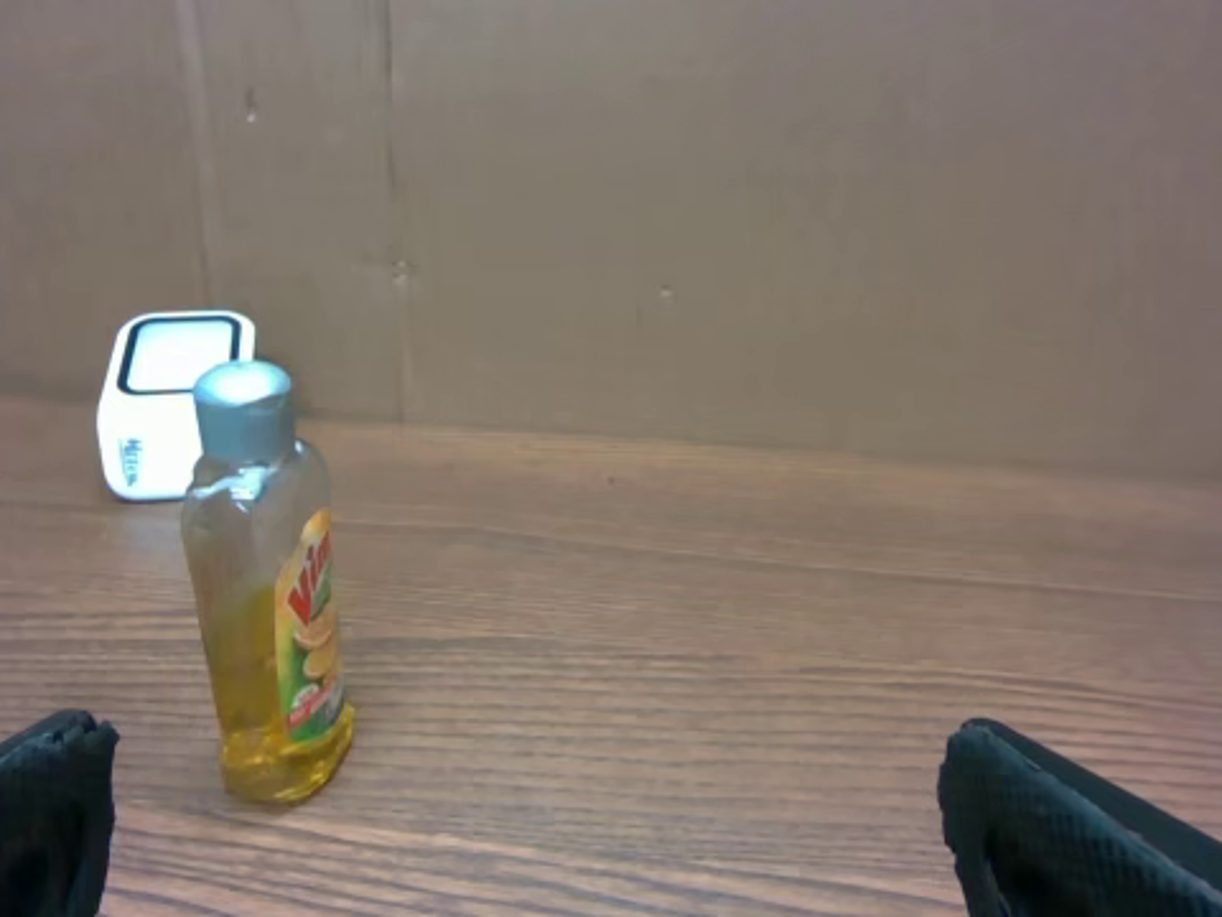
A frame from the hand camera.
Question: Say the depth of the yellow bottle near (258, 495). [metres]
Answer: Depth: 0.270 m.

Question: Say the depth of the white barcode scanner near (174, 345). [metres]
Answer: Depth: 0.547 m.

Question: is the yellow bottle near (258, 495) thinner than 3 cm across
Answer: no

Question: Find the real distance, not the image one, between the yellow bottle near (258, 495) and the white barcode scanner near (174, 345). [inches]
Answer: That's roughly 12.9 in.

